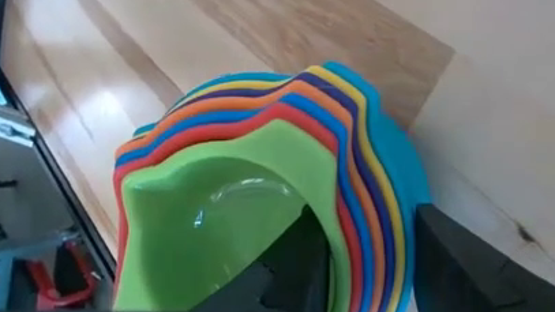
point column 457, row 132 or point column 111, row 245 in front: Point column 457, row 132.
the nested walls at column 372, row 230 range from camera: 93 mm.
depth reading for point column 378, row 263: 94 mm.
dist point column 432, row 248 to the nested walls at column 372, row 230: 15 mm.
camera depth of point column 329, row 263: 89 mm.
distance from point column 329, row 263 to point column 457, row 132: 64 mm.
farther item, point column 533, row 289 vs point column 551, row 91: Point column 551, row 91.
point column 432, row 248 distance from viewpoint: 81 mm.
